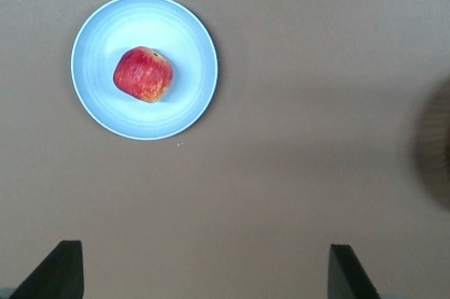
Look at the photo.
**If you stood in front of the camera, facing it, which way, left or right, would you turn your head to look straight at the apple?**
right

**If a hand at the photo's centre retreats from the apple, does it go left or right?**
right

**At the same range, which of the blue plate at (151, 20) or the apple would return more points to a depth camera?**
the blue plate

